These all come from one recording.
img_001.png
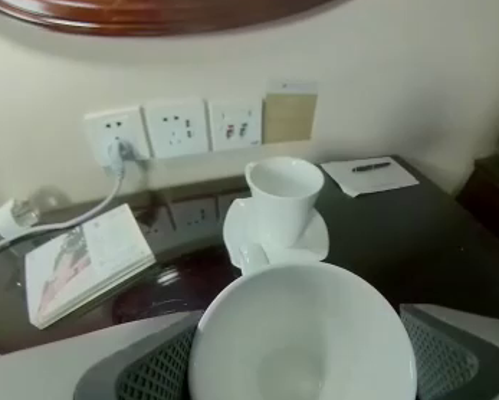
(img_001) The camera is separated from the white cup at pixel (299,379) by 10 cm.
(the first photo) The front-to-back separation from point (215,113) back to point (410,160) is 19 cm.
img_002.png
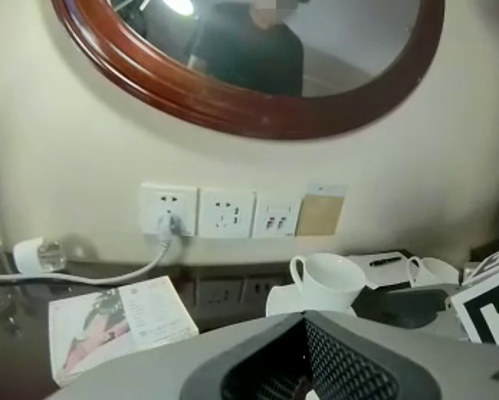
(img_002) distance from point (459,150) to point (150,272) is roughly 87 cm
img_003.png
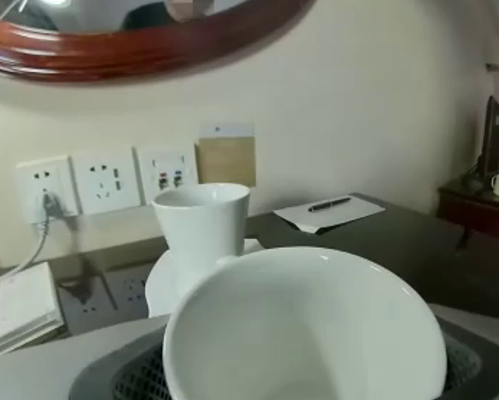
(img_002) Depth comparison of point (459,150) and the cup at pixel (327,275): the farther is point (459,150).
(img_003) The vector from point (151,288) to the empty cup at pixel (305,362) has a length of 17 cm.
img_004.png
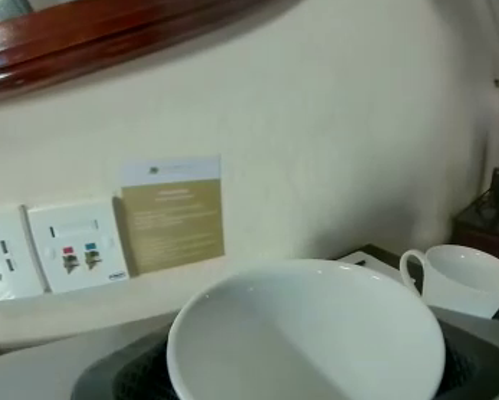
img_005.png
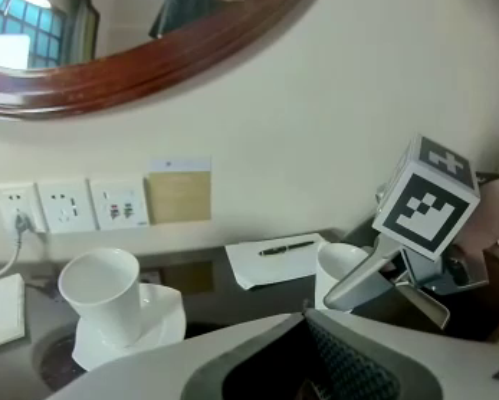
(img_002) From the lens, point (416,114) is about 39 cm away.
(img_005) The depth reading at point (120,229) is 37 cm.
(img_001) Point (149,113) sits 31 cm from the camera.
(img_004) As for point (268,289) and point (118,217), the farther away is point (118,217).
